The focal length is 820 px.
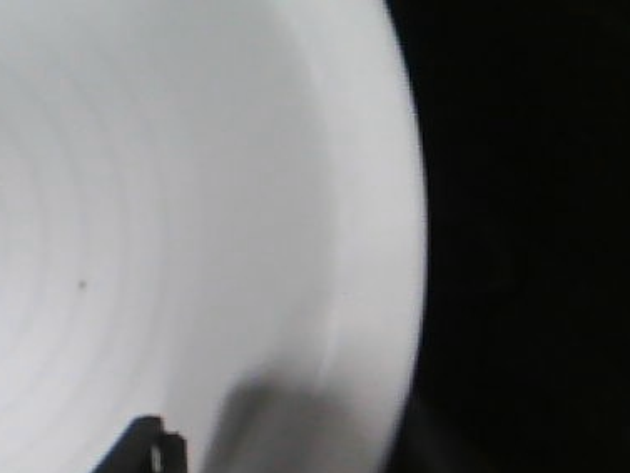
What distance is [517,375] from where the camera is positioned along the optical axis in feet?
0.439

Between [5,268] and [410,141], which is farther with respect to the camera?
[5,268]

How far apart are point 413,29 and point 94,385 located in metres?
0.079

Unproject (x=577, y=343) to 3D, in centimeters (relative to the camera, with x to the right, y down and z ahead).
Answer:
(4.1, 1.7, 13.3)

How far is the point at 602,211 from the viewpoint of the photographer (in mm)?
135

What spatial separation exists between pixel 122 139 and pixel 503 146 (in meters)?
0.062

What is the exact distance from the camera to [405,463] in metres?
0.100

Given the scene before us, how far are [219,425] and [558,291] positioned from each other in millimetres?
58

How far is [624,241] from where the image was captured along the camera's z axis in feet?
0.440

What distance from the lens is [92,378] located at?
12.7 cm

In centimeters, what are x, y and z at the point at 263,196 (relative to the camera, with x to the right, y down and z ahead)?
(-0.7, -0.6, 11.7)

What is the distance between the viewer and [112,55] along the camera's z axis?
12.7 centimetres

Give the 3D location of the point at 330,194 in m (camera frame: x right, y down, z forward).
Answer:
(0.002, -0.006, 0.110)

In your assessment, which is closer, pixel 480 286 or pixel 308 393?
pixel 308 393

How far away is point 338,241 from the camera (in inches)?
4.27

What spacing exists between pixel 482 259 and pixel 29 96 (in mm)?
77

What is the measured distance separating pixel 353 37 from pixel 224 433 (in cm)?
5.7

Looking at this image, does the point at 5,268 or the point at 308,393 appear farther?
the point at 5,268

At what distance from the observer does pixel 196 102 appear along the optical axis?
0.123m

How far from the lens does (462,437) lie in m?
0.135

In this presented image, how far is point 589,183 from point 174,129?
67mm
